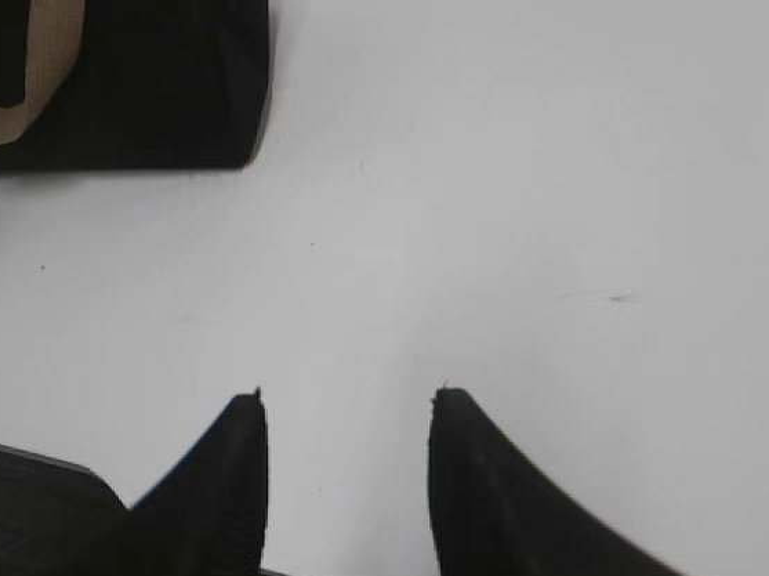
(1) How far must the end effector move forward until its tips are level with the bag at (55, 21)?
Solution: 26.2 cm from the fingertips.
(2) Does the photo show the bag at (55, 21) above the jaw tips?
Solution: Yes.
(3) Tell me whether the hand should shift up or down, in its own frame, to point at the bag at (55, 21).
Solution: Shift up.
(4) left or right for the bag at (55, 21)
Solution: Should be left.
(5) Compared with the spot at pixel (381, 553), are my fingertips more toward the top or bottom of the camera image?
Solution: The fingertips are nearer the top of the camera image than the spot at pixel (381, 553).
